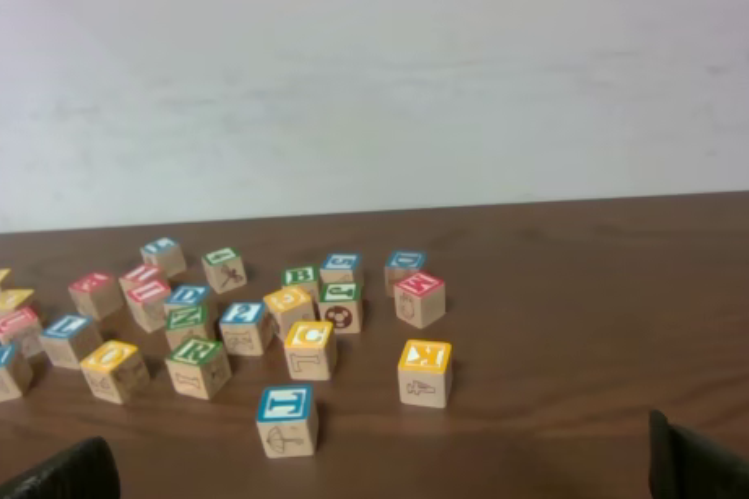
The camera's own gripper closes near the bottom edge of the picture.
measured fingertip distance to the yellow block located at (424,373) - 24 centimetres
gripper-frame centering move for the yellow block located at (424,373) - right by 3 centimetres, then down by 11 centimetres
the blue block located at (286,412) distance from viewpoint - 31 centimetres
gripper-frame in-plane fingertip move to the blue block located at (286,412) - left by 5 centimetres, then down by 12 centimetres
